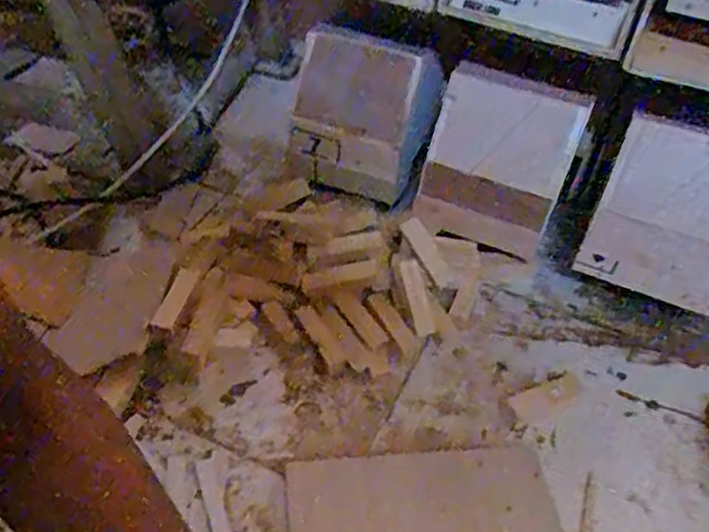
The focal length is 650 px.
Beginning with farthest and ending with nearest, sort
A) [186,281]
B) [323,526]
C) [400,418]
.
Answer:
[186,281] > [400,418] > [323,526]

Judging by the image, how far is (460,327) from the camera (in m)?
0.67

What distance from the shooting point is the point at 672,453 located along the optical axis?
57.7 centimetres

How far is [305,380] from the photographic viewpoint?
0.61 m

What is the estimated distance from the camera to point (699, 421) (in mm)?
602

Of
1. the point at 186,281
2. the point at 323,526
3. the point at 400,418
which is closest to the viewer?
the point at 323,526

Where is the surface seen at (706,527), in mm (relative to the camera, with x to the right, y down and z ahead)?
(278, 207, 518)

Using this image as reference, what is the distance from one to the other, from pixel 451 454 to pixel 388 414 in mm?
69

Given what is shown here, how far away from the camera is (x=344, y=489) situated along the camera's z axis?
1.761ft

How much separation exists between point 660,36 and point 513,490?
1.199 feet

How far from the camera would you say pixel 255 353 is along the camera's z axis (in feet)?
2.06

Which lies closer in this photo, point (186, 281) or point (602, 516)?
point (602, 516)

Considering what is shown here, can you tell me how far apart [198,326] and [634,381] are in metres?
0.43

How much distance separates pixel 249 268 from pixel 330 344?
0.402ft

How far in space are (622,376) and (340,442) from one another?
11.22 inches

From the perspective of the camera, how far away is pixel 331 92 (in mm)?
763

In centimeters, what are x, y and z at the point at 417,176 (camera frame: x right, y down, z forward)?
(6.8, -9.6, 71.6)

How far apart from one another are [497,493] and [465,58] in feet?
1.37

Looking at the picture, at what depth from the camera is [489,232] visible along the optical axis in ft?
2.33

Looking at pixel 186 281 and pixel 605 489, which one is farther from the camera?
pixel 186 281

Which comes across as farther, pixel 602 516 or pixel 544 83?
pixel 544 83

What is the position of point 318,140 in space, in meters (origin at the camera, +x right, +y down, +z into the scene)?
(-0.041, -0.144, 0.757)

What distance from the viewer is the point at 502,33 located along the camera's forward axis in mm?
602
